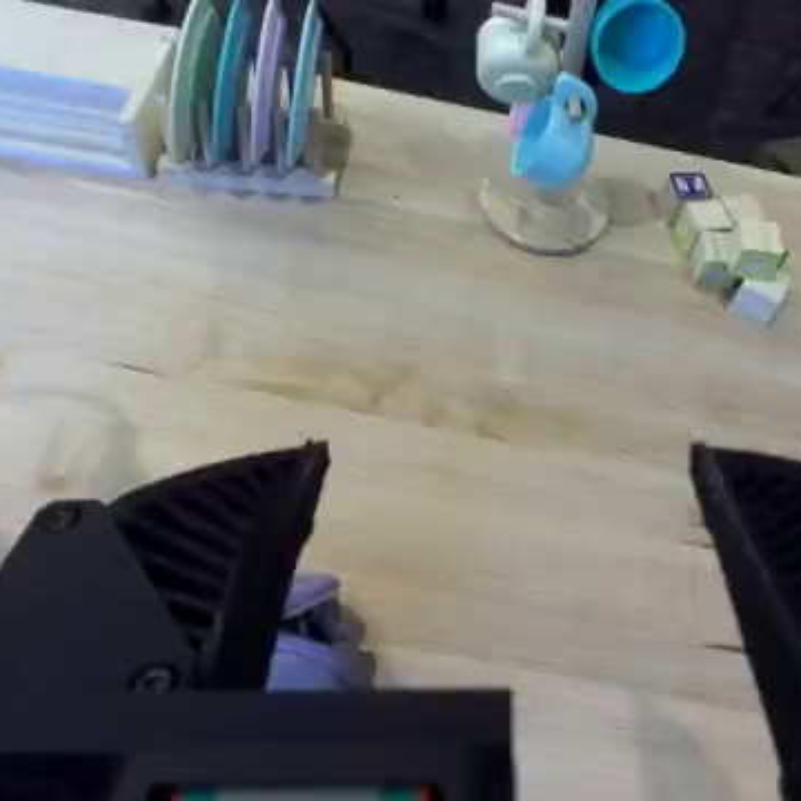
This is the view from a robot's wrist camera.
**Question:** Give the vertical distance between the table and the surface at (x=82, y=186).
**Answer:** 0.0 cm

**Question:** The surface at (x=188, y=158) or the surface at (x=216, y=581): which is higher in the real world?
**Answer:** The surface at (x=216, y=581)

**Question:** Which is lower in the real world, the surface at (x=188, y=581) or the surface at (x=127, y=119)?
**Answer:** The surface at (x=127, y=119)

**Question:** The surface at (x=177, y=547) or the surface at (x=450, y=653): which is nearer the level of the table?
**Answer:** The surface at (x=450, y=653)

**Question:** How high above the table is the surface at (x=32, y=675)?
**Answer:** 35.1 cm

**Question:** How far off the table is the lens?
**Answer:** 44.7 cm

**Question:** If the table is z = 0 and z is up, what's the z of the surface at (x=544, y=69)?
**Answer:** 13.4 cm

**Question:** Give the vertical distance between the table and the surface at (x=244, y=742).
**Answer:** 36.3 cm

